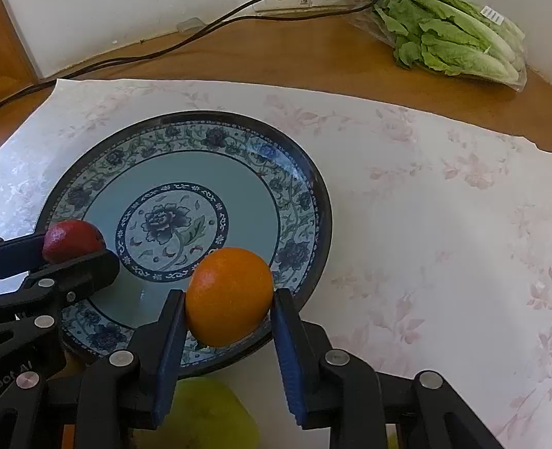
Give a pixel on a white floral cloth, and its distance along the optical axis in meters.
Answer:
(463, 232), 0.175 meters

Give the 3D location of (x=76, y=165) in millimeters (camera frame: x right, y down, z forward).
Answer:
(-136, -41, 186)

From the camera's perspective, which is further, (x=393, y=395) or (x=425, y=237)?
(x=425, y=237)

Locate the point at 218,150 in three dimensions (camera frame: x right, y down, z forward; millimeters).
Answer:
(-38, -49, 206)

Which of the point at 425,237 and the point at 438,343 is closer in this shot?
the point at 438,343

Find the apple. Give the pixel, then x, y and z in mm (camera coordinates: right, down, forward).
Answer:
(71,239), at (-99, 8, 133)

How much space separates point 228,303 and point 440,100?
0.911 feet

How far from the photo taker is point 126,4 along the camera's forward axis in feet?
1.03

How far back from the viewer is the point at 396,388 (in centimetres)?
7.2

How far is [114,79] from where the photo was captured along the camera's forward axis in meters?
0.30

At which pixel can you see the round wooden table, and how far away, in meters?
[308, 56], 0.306 meters

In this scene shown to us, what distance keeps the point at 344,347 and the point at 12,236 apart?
0.764ft

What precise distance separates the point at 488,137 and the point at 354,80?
138mm

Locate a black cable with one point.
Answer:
[138, 56]

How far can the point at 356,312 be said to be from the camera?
0.15m

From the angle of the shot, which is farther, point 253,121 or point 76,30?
point 76,30

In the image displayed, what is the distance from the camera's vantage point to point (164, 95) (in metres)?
0.27

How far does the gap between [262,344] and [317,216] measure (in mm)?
71

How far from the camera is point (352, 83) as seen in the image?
275 mm

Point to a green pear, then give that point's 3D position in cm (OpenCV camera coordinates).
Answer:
(197, 430), at (-2.3, 6.8, 8.7)

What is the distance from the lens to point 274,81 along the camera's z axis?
278 mm

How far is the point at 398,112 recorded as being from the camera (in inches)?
9.62
